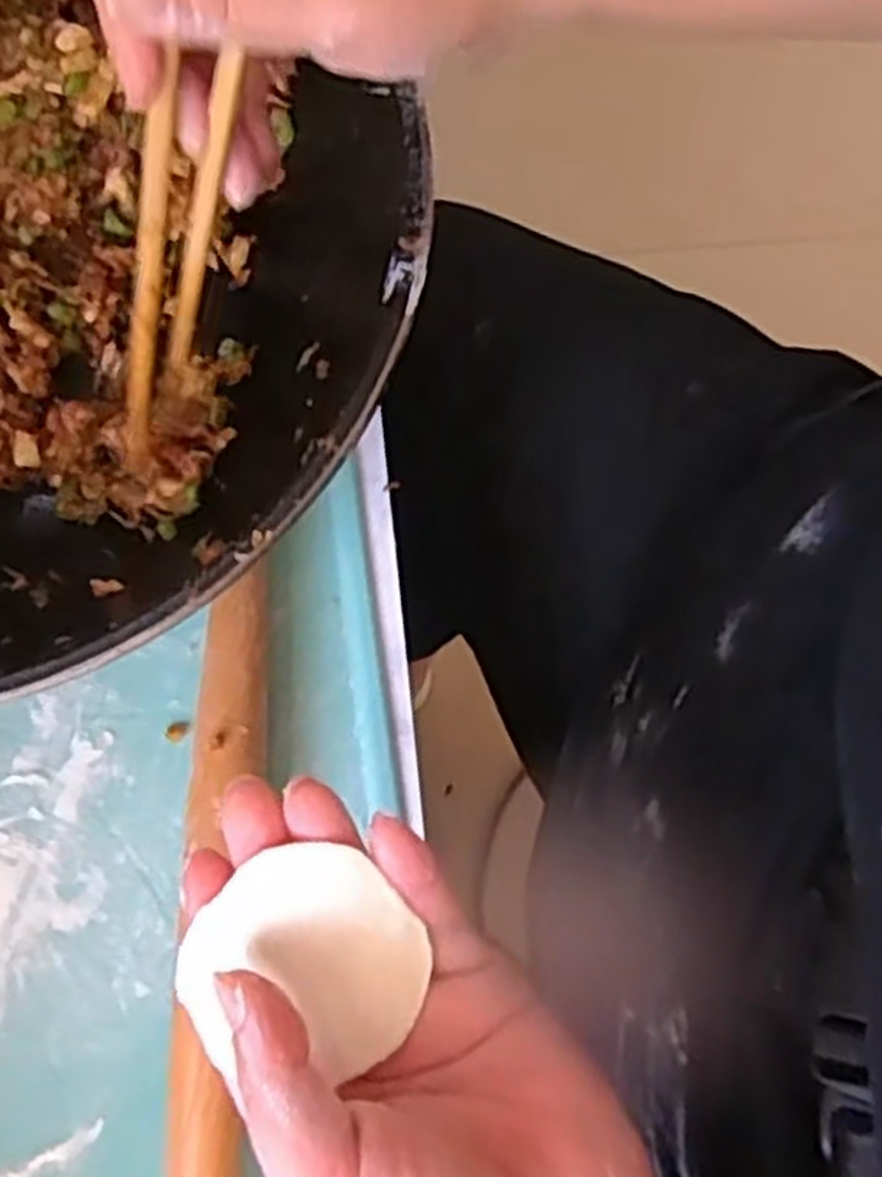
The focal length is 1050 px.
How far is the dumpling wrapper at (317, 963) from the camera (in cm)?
25.3
